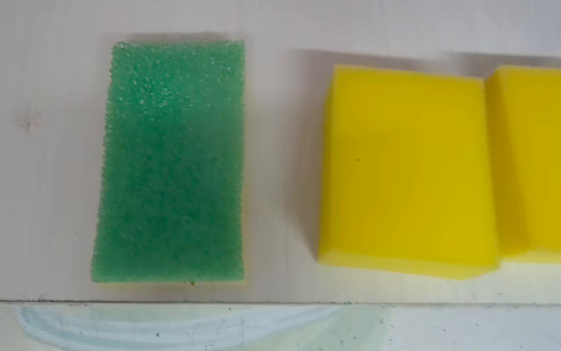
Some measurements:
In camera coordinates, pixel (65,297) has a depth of 17.2 cm.
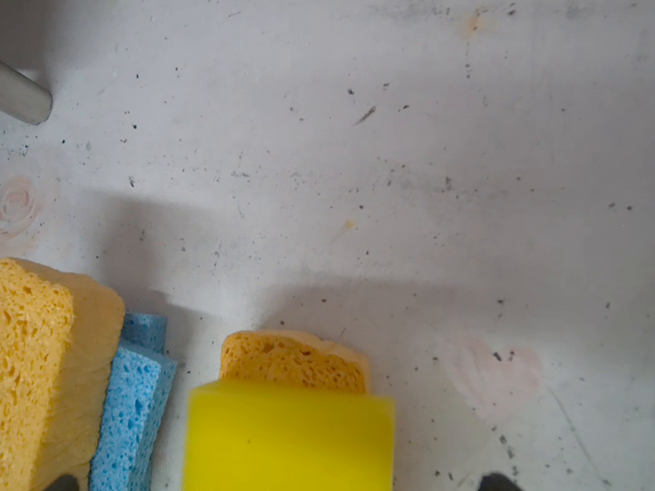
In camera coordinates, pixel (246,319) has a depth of 20.2 cm.
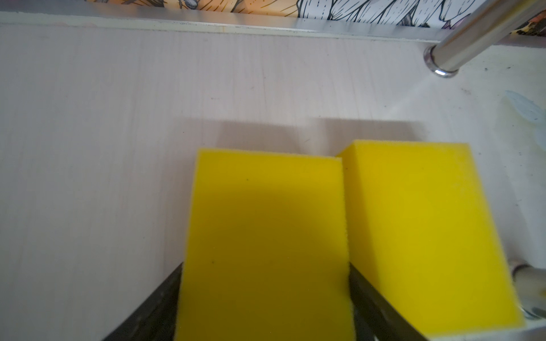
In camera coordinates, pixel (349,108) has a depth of 14.0 cm.
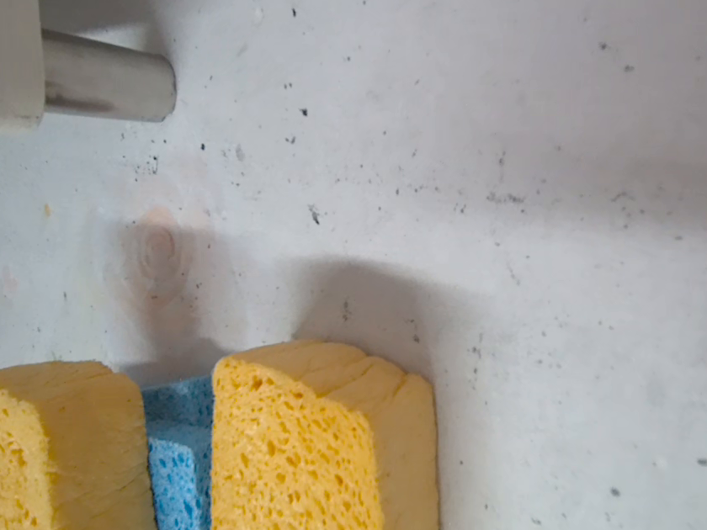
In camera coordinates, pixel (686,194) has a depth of 11.7 cm.
